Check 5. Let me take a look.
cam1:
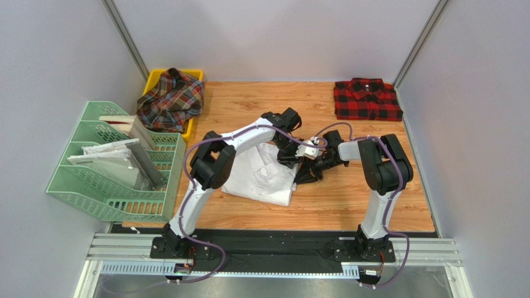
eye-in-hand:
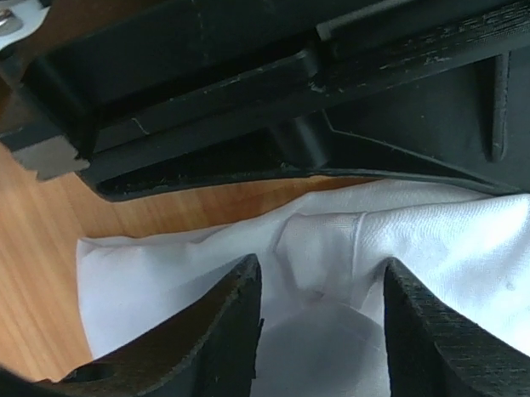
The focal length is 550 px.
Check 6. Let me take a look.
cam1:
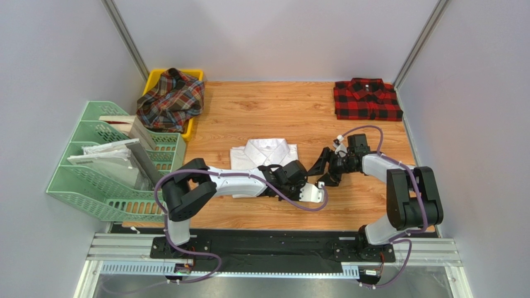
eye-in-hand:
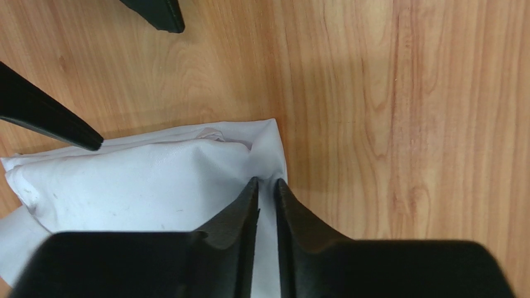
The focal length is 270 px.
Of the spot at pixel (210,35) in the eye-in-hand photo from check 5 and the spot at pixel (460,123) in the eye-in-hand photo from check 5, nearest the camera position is the spot at pixel (210,35) in the eye-in-hand photo from check 5.
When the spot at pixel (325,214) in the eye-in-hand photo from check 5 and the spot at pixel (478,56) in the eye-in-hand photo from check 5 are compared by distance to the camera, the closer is the spot at pixel (478,56) in the eye-in-hand photo from check 5.
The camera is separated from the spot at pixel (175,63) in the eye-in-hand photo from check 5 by 7.5 cm.
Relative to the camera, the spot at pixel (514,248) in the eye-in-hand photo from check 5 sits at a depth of 13.6 cm.
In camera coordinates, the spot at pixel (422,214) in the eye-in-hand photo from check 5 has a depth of 13.9 cm.
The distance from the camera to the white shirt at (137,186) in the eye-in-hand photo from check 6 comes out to 16.3 cm.
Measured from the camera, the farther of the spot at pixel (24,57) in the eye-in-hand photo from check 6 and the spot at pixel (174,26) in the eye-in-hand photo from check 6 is the spot at pixel (24,57) in the eye-in-hand photo from check 6.
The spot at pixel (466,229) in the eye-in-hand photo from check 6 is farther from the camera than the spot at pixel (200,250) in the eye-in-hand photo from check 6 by 9.5 cm.
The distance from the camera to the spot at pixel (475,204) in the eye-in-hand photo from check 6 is 12.9 cm.
